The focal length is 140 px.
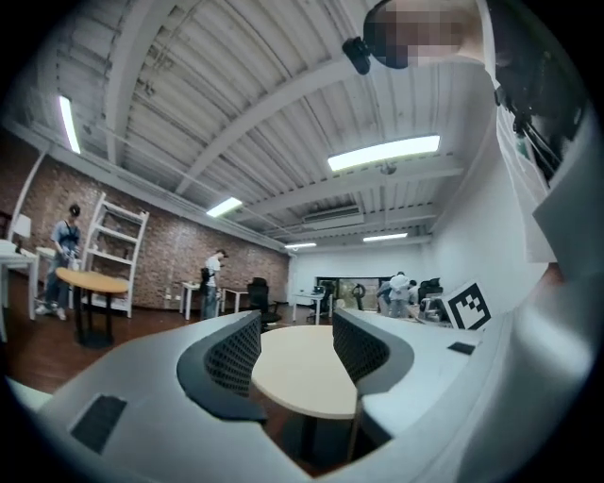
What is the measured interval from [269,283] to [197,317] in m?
3.378

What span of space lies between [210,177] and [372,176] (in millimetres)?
3200

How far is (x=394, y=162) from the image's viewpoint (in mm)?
1968

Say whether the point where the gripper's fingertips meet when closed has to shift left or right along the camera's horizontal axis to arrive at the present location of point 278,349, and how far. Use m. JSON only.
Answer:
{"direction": "left", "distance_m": 0.133}

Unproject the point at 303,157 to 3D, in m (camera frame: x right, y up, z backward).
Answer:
(0.055, 1.340, -2.149)

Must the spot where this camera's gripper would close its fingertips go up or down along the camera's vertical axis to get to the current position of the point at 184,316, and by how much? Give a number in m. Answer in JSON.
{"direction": "down", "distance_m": 1.809}

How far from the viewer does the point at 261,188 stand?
3.044 metres

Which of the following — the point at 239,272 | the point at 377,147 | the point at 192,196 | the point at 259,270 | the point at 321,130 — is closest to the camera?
the point at 377,147

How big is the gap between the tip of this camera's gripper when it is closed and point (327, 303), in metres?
4.538

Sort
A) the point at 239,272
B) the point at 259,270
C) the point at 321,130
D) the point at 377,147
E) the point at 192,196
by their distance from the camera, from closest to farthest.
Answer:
the point at 377,147, the point at 321,130, the point at 192,196, the point at 239,272, the point at 259,270

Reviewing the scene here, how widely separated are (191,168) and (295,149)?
1881 millimetres

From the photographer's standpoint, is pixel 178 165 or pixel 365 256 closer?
pixel 178 165

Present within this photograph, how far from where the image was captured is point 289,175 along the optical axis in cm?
264.3

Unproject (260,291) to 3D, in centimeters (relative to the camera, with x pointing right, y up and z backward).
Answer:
(-84.9, -111.9, -285.2)

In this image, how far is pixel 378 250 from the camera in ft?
16.830

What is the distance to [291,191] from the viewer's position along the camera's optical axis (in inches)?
120.87

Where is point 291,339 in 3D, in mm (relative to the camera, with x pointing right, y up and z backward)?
(-63, -709, -875)

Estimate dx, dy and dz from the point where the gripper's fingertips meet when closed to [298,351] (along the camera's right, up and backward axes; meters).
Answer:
(-0.016, -0.621, -0.606)

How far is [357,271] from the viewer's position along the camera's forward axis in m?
5.457

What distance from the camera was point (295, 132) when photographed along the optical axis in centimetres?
171.9

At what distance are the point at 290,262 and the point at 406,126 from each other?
6575 millimetres

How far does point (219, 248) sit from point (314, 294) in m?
3.376

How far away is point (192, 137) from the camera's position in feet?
5.393

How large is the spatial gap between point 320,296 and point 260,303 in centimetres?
190.4

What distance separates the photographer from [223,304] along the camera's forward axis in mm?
3861

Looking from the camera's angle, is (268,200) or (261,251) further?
(261,251)

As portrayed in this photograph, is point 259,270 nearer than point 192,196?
No
